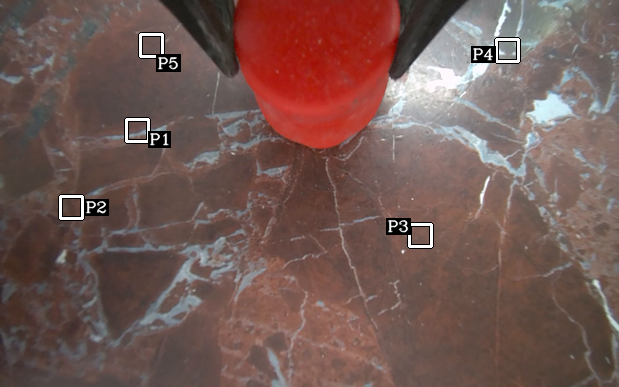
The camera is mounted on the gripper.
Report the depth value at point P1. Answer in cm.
about 11.4 cm
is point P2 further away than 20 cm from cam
no
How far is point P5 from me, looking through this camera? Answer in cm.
about 12.0 cm
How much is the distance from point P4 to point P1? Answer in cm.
about 19.8 cm
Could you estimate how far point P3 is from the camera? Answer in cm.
about 10.4 cm
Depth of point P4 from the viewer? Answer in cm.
about 11.3 cm
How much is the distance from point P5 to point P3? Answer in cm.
about 17.1 cm
